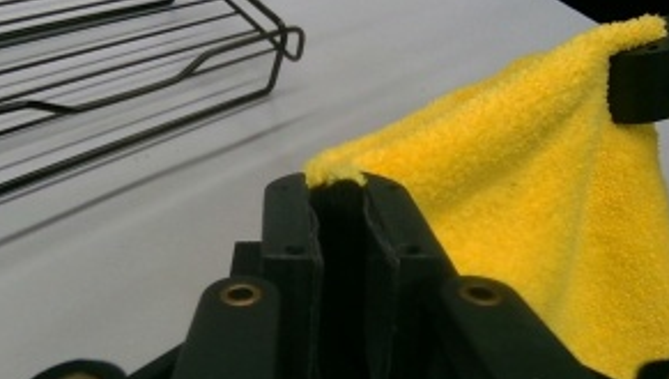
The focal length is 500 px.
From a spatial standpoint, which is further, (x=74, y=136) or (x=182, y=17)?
(x=182, y=17)

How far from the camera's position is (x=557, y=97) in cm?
13.3

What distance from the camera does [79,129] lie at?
0.230 meters

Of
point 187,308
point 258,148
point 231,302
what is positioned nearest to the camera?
point 231,302

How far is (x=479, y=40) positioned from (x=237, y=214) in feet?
0.867

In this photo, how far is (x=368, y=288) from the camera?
0.088 metres

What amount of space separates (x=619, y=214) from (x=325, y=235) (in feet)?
0.308

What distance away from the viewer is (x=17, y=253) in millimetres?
181

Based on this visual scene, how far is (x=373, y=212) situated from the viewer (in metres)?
0.090

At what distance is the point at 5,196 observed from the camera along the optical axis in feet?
0.640

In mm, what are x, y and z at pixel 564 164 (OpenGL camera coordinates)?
(59, 7, -135)

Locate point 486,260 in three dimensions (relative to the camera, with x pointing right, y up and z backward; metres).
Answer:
(0.034, -0.016, -0.117)

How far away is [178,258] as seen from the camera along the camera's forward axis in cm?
20.0

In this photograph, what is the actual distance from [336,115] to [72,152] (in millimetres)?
143

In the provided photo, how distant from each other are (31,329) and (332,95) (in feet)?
0.663

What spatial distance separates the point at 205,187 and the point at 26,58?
0.427 ft

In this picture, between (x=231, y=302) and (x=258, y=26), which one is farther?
(x=258, y=26)

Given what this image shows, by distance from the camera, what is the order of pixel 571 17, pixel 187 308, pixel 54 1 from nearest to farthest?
1. pixel 187 308
2. pixel 54 1
3. pixel 571 17

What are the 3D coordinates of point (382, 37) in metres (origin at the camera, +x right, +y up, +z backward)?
(0.033, 0.109, -0.362)

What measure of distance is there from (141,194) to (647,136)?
0.616 ft

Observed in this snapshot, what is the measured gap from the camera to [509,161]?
125mm

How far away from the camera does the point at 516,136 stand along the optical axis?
0.411 feet

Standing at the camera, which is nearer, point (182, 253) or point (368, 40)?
point (182, 253)
